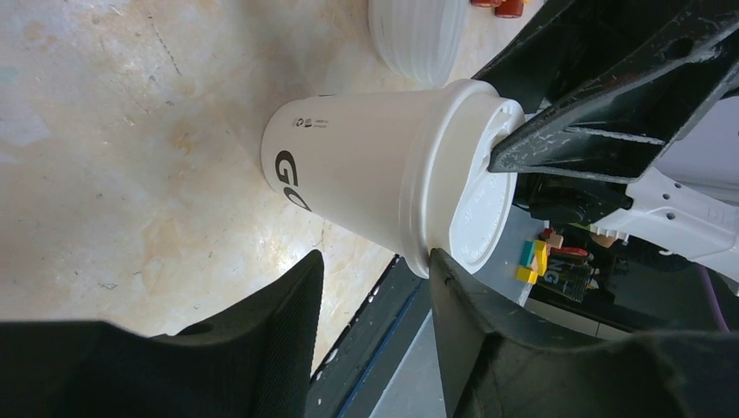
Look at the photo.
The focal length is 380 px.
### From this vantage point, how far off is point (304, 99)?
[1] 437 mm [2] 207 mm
2

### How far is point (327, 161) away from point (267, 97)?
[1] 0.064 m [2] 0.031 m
1

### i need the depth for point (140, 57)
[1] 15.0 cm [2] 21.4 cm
1

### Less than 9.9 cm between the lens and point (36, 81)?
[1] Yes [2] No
2

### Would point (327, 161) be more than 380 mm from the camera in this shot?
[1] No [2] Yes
1

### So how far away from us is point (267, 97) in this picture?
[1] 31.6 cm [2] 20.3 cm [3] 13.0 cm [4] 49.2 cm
2

